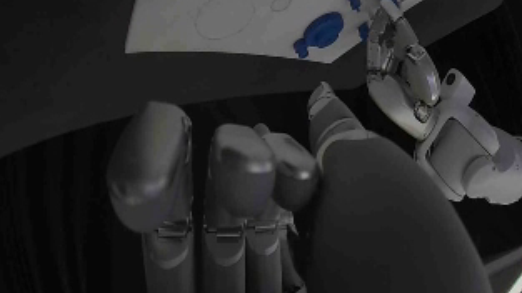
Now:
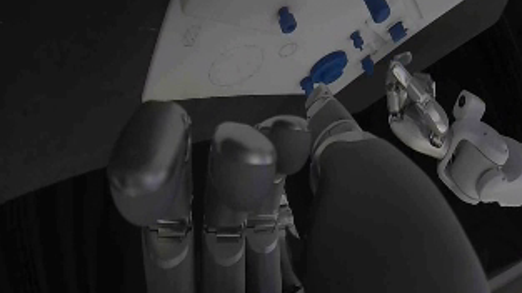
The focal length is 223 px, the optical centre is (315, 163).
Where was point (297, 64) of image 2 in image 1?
[291, 22]
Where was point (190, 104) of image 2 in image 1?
[177, 58]
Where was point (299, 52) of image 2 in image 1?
[292, 7]
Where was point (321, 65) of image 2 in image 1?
[315, 26]
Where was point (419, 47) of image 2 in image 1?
[419, 21]
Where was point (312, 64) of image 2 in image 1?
[307, 24]
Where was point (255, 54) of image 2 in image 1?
[246, 4]
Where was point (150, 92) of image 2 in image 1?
[134, 42]
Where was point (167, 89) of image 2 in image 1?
[152, 38]
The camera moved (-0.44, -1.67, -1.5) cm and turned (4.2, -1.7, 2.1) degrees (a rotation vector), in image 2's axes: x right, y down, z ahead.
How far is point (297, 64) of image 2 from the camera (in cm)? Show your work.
Match in image 1: (291, 22)
Lens distortion: too large to triangulate
Depth: about 28.7 cm
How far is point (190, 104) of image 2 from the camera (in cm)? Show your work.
Match in image 1: (177, 58)
Lens distortion: too large to triangulate
Depth: about 23.8 cm
